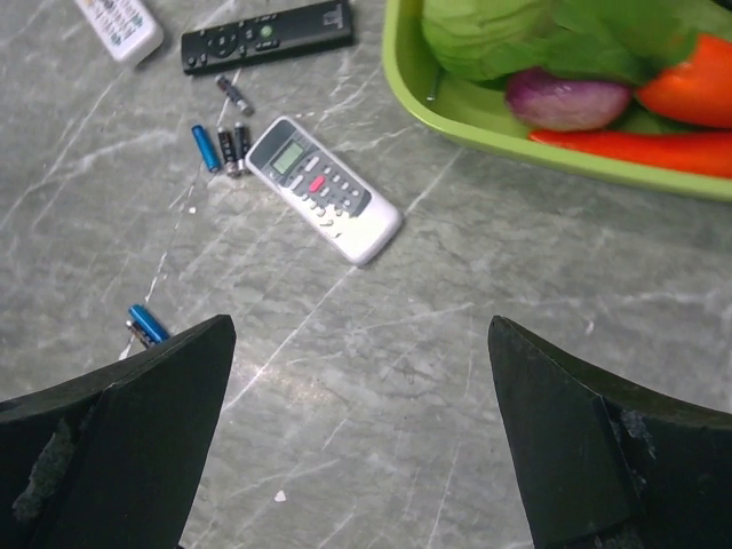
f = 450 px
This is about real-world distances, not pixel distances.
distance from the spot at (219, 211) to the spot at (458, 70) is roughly 22.0 centimetres
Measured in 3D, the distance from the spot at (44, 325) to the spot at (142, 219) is 13.4 centimetres.
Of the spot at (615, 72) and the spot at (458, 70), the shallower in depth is the spot at (615, 72).
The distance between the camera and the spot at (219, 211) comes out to 38.0 centimetres.
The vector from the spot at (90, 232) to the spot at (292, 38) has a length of 24.7 centimetres.
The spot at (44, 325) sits 40.2 centimetres from the camera.
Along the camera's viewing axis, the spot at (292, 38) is 36.8 centimetres out.
